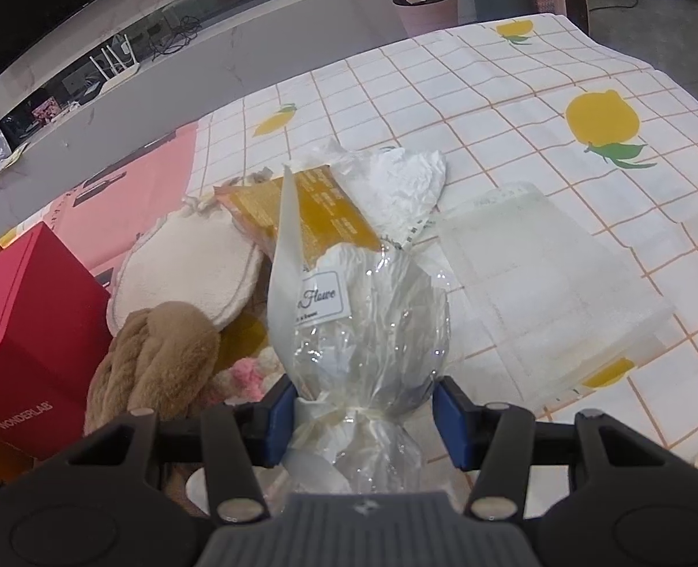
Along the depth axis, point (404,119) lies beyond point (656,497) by 33.7 centimetres.
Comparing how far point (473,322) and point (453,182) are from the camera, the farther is point (453,182).
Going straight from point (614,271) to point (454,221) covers 10.9 centimetres.
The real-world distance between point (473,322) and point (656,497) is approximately 18.1 centimetres.
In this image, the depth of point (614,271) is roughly 21.6 centimetres.
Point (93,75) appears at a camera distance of 153.7 centimetres.
